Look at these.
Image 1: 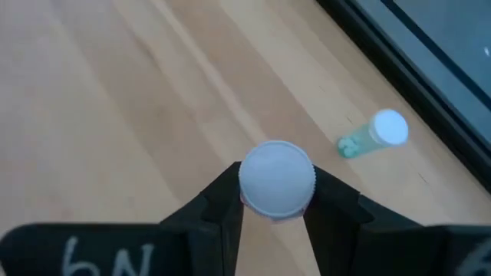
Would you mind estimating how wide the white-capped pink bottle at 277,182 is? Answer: 2.7cm
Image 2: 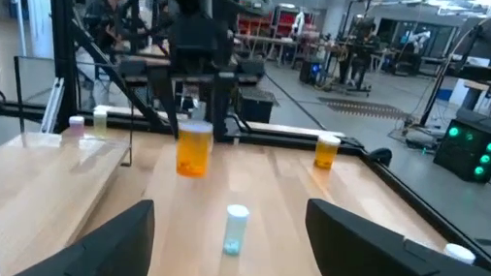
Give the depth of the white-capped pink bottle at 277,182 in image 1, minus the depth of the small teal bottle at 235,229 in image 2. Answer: -30.3cm
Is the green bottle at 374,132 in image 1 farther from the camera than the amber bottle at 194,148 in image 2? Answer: no
